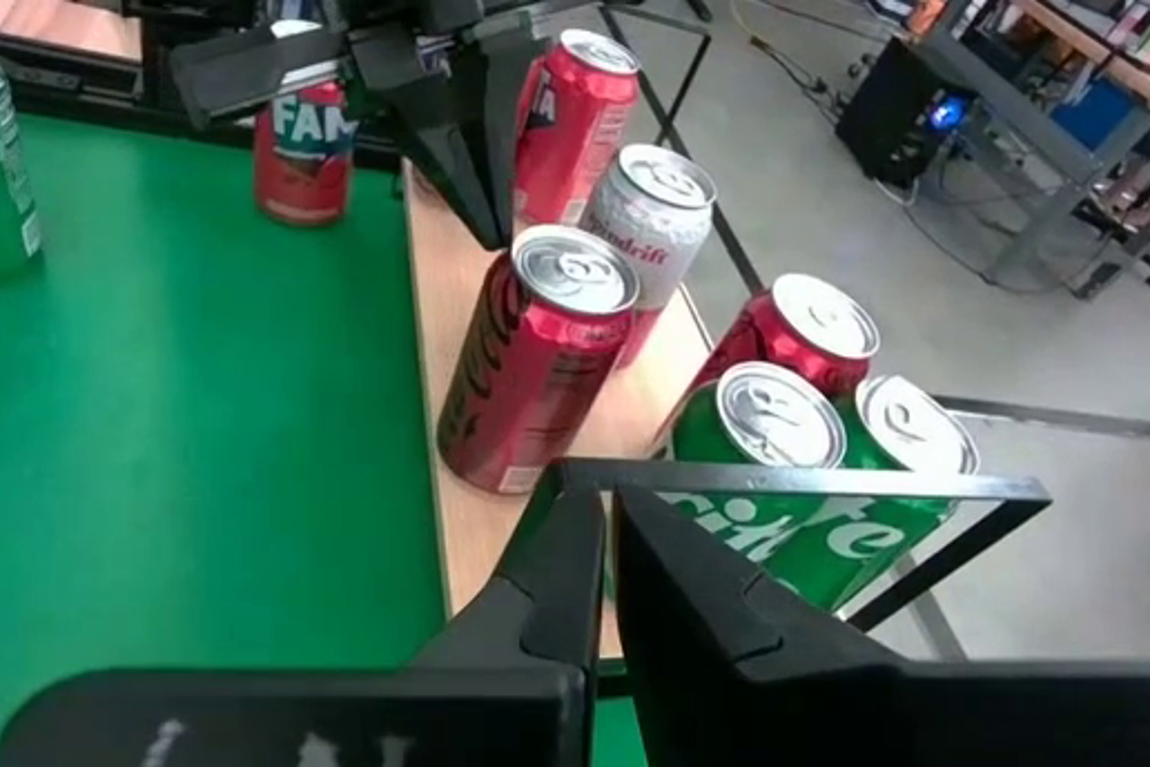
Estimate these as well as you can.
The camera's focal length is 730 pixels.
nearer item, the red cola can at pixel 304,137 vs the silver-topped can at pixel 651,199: the silver-topped can
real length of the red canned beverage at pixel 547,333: 12.8 cm
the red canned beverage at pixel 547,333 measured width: 6.1 cm
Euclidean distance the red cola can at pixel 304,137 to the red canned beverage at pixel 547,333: 27.0 cm
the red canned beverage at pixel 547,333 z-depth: 28.2 cm
